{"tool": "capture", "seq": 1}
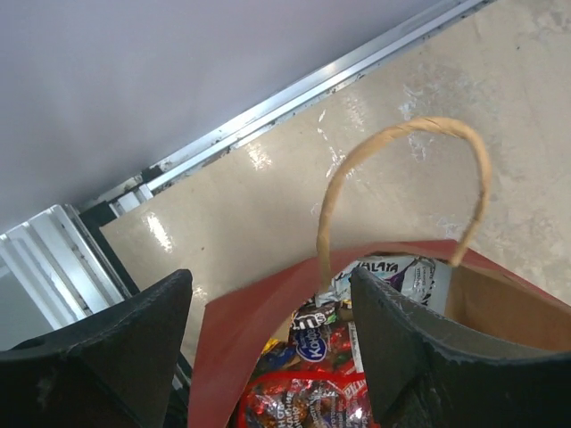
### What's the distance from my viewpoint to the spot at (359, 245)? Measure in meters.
about 0.424 m

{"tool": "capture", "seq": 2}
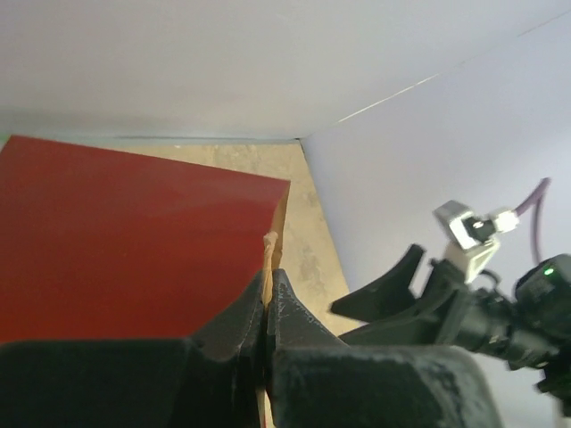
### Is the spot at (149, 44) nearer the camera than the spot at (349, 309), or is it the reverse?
the spot at (149, 44)

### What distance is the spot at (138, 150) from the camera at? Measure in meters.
about 0.515 m

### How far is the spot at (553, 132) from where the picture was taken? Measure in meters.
about 0.676 m

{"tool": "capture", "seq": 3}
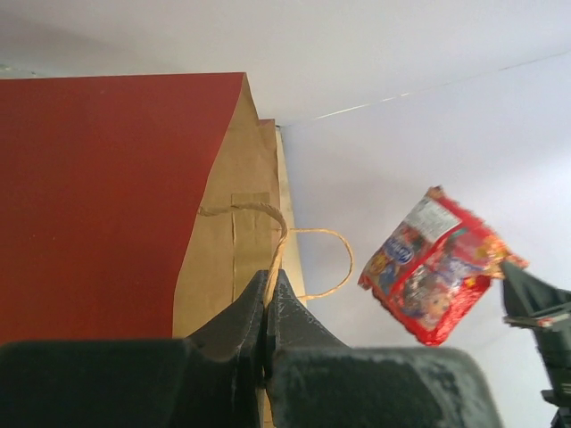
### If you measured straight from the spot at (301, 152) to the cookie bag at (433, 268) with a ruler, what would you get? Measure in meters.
about 0.547 m

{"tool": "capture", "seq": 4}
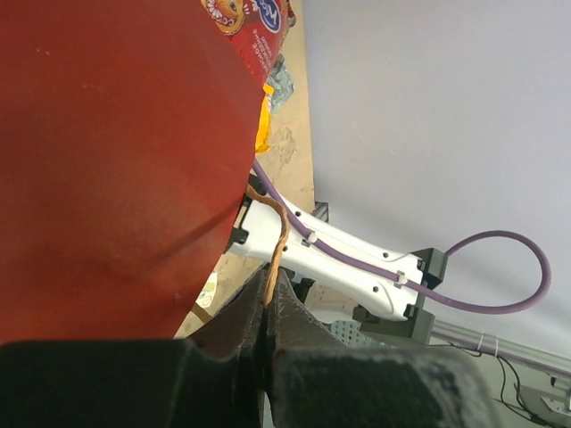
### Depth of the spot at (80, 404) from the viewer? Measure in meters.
about 0.029 m

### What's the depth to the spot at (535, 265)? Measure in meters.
about 0.708 m

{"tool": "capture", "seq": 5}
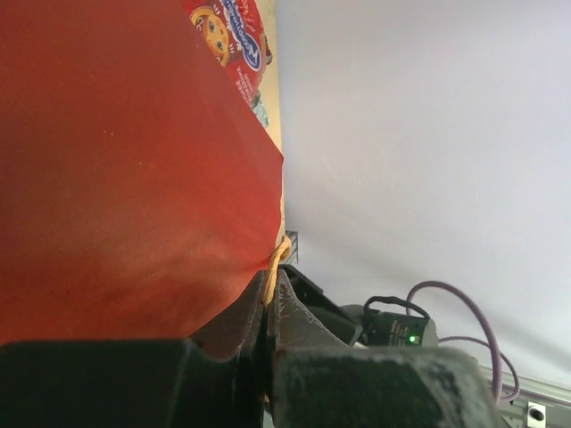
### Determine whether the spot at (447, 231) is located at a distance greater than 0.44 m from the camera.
yes

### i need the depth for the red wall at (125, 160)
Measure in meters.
about 0.138 m

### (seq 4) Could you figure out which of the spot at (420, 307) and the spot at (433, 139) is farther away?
the spot at (433, 139)

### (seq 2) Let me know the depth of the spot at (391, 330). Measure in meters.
about 0.309 m

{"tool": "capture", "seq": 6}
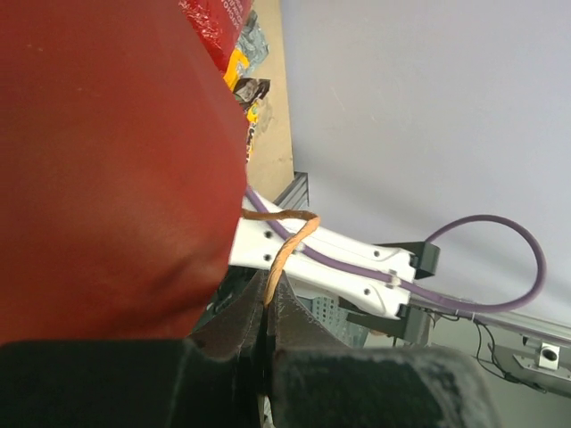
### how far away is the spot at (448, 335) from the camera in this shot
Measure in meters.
about 0.887 m

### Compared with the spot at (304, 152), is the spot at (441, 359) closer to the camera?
yes

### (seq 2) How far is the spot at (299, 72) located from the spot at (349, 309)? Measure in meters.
about 0.345 m

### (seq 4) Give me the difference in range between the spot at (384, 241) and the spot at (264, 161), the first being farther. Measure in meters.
about 0.247 m

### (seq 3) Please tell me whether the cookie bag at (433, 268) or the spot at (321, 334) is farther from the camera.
the cookie bag at (433, 268)

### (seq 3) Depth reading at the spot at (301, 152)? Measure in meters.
about 0.954 m

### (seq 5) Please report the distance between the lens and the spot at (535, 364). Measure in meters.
about 0.807 m

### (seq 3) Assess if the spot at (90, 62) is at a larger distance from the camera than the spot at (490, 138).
no

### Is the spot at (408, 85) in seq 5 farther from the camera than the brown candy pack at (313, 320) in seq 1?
yes

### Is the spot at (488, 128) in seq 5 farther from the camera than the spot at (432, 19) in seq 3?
yes

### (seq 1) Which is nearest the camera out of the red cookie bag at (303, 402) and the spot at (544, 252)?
the red cookie bag at (303, 402)

